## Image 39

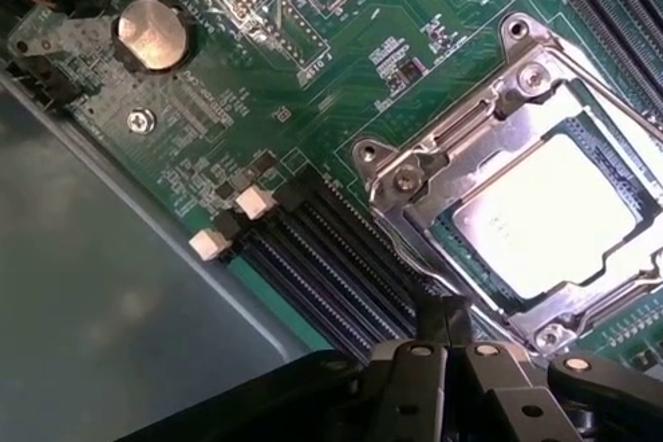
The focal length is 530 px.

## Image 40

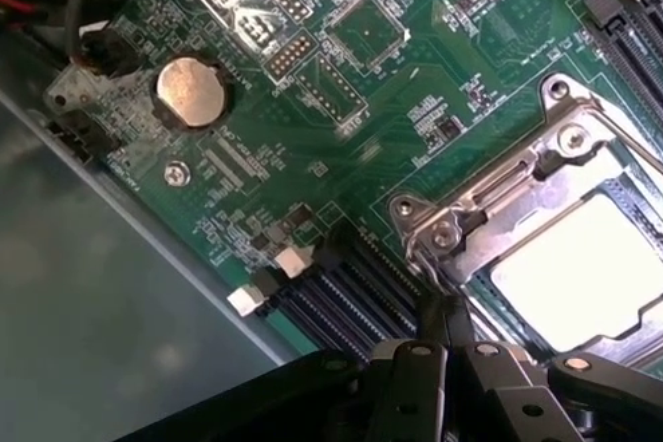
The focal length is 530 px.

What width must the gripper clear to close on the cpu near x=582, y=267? I'd say 4.2 cm.
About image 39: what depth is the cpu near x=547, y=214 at Roughly 15.4 cm from the viewpoint.
